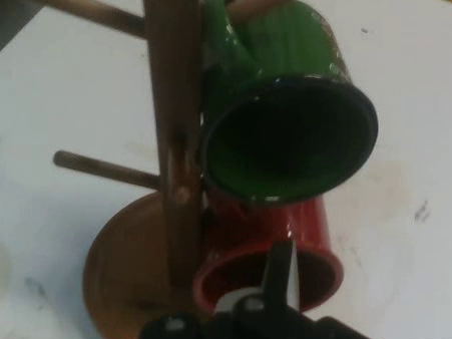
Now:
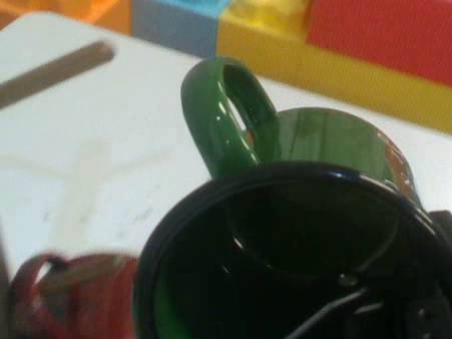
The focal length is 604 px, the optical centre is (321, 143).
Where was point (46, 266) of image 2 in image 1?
hidden
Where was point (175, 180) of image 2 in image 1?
hidden
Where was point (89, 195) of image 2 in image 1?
hidden
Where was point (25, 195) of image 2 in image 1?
hidden
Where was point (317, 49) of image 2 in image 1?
out of view
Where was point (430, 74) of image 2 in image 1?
out of view
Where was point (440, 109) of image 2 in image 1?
out of view
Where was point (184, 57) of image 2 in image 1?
out of view
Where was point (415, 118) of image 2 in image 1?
out of view
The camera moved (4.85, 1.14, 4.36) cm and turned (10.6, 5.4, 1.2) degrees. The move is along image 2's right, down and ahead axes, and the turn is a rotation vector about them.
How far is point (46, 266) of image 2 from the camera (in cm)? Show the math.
In image 1: hidden, so can't triangulate
Depth by eye ≈ 34.1 cm
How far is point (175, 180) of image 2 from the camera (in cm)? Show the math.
In image 1: hidden, so can't triangulate
Depth by eye ≈ 58.9 cm
